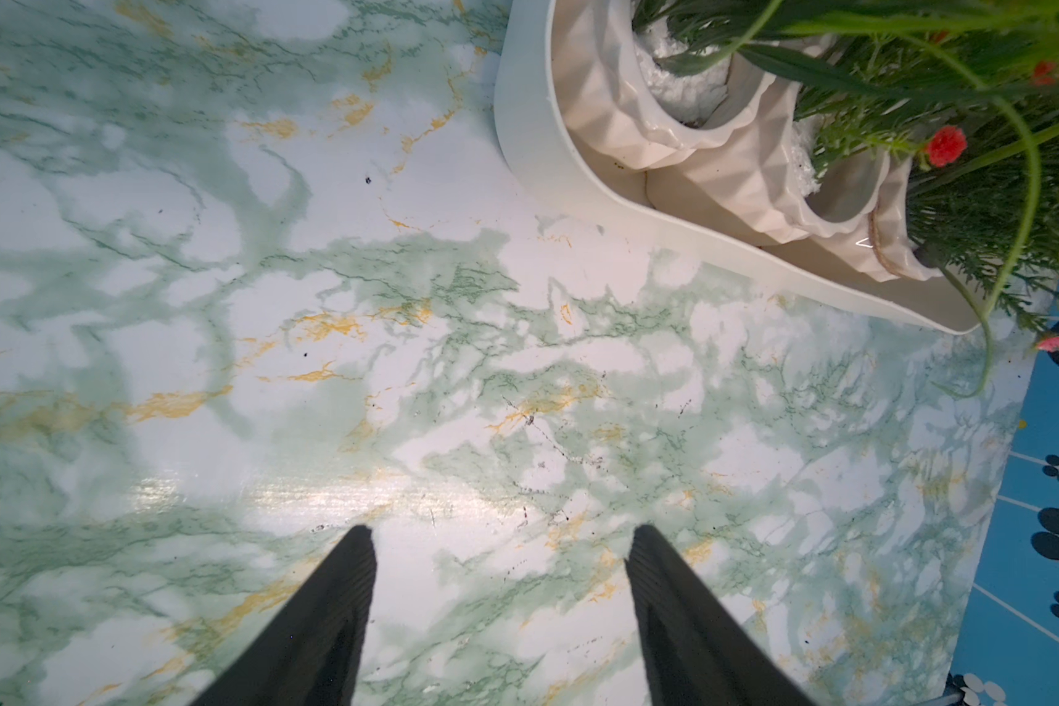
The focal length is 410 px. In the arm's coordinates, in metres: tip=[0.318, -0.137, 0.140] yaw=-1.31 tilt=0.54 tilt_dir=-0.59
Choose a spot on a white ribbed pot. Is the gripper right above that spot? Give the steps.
White ribbed pot: pixel (876, 249)
Where the gripper would land: (391, 391)
Offset right in the image: about 0.256 m
Offset up in the image: about 0.065 m
Image right, in the arm's axes = (cos(yaw), sin(yaw)) = (cos(-1.31), sin(-1.31)) = (0.258, -0.966)
Image up, in the arm's axes = (-sin(yaw), cos(yaw)) = (0.966, 0.258)
Move = offset right * image right + offset up * image up = 0.256 * (0.258, -0.966) + 0.065 * (0.966, 0.258) = (0.129, -0.231) m
New position = tip + move = (0.318, -0.137) + (0.129, -0.231) = (0.447, -0.368) m
Distance to move = sqrt(0.129^2 + (-0.231)^2) = 0.265 m
Lined up (within 0.02 m)? 0.265 >= 0.02, so no
